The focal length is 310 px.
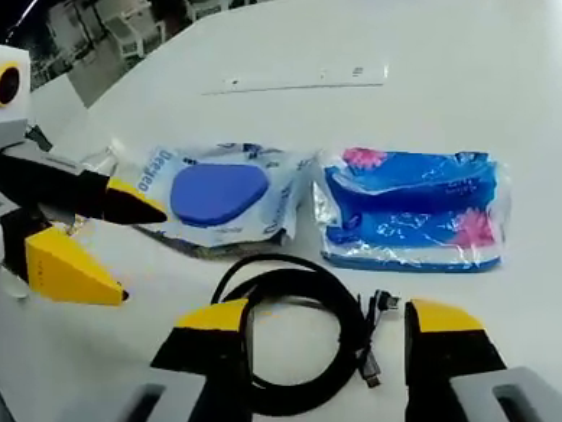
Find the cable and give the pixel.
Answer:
(292, 336)

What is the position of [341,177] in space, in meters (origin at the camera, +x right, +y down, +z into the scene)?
(0.045, -0.025, 0.222)

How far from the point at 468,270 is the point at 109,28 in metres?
3.67

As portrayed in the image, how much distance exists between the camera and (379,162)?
253 mm

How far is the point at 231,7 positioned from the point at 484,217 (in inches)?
118.87

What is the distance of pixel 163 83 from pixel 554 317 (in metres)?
0.71

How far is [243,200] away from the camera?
268 millimetres

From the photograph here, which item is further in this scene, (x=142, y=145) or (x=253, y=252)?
(x=142, y=145)

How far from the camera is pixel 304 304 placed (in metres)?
0.21

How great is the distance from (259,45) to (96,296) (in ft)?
1.89

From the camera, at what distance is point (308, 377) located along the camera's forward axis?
173mm

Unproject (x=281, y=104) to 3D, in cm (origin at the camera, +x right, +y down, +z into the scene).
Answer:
(-0.2, -13.5, 37.5)

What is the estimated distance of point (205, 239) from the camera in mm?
254

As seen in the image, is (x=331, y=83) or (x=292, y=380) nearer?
(x=292, y=380)

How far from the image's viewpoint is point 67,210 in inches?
6.98

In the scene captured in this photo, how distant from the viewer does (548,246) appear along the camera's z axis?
0.525ft

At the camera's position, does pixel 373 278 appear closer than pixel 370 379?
No

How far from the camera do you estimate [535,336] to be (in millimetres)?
132
